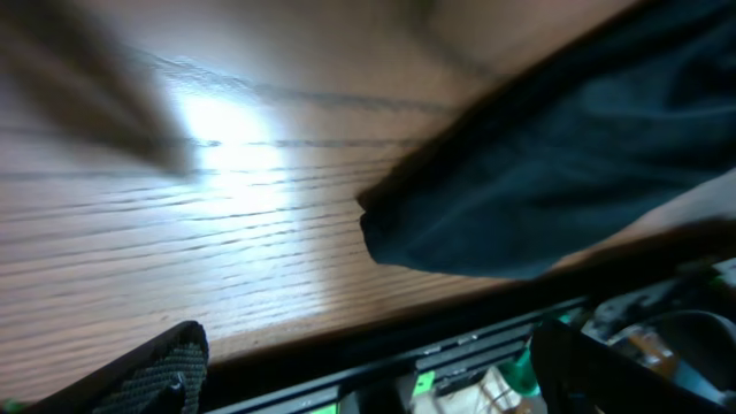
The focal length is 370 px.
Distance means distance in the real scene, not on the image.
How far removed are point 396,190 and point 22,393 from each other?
168mm

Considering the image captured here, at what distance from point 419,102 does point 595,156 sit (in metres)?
0.105

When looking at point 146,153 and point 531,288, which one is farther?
point 531,288

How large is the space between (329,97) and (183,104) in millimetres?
42

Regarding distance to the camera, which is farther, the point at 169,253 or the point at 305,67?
the point at 169,253

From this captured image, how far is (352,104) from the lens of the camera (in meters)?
0.122

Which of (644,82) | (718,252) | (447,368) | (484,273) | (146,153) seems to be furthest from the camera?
(718,252)

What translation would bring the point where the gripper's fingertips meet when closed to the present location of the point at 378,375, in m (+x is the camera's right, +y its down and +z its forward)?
(0.005, 0.059, 0.110)

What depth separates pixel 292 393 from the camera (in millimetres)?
184

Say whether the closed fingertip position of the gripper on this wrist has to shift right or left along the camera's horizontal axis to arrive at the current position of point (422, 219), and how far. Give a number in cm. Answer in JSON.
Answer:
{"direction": "right", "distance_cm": 2.1}

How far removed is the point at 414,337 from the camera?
21.1 cm

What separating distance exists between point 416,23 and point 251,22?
0.159ft

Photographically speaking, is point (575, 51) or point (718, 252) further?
point (718, 252)

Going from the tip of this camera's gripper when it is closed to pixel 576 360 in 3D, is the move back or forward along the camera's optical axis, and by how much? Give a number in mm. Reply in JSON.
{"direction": "back", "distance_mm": 19}

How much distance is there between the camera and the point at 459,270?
17.7 centimetres

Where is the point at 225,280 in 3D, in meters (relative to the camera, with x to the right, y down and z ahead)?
(-0.058, 0.029, 0.149)

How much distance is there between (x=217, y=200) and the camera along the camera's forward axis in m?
0.125

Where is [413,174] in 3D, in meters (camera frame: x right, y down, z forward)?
(0.017, -0.013, 0.150)

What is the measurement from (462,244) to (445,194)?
0.117 feet

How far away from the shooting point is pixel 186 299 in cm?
14.8

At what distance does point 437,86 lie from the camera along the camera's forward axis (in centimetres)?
12.9

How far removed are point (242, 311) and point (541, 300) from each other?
18.5cm

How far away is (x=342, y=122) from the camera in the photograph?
12.4cm

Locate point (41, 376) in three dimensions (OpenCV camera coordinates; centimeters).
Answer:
(-12.9, 6.6, 14.5)

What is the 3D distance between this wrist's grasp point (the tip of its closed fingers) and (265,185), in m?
0.064

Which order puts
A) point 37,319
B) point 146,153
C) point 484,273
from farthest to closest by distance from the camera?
point 484,273
point 37,319
point 146,153

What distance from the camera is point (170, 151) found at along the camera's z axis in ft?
0.359
